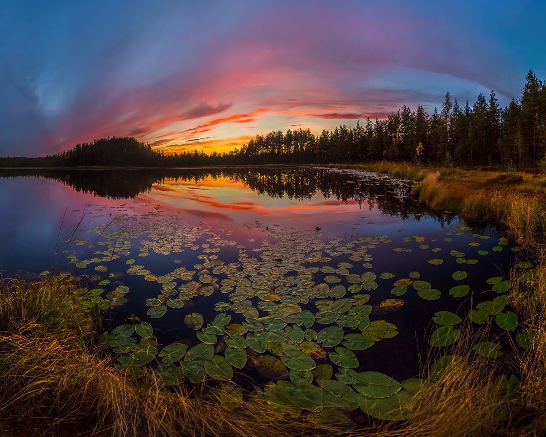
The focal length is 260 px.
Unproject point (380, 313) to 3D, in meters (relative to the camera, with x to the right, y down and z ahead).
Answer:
(1.68, 1.49, 4.02)

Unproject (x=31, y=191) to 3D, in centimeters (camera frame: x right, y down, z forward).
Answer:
(-2134, -240, 2277)

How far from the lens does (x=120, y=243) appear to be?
7.64 meters

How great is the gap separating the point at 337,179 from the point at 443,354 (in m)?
28.3

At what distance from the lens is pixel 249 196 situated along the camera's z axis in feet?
61.5

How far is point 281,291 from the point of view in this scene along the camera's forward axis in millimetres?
4641

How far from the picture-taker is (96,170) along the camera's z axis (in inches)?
2945

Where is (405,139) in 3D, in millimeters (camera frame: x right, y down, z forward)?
(33897, -20207, 66062)

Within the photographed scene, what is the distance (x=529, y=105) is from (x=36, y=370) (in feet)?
216

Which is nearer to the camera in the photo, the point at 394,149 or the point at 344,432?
the point at 344,432

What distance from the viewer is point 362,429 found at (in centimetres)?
209

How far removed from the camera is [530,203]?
8.16 m

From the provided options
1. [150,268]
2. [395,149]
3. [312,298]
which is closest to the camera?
[312,298]

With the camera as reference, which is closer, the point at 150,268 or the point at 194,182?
the point at 150,268

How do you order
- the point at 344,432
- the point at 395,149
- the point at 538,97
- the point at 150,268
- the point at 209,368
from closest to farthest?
the point at 344,432
the point at 209,368
the point at 150,268
the point at 538,97
the point at 395,149

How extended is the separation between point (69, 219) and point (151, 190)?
11.4 metres

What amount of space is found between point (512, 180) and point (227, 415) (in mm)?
21131

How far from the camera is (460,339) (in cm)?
318

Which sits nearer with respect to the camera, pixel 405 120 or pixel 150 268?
pixel 150 268

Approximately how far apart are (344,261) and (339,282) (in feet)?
3.93

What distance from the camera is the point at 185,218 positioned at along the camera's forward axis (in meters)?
11.3

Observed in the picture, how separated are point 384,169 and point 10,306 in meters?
40.6

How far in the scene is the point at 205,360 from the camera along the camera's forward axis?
117 inches
